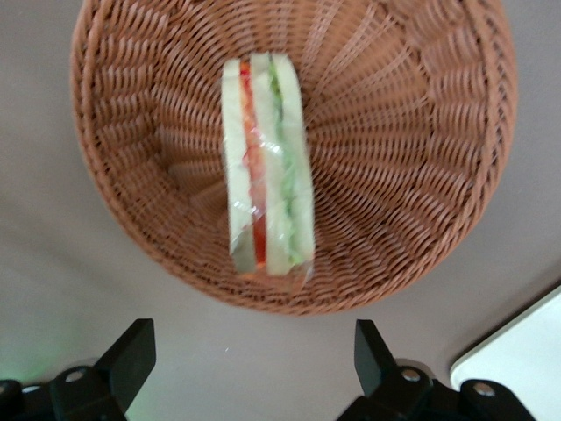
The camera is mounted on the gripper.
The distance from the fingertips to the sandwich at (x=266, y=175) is three inches.
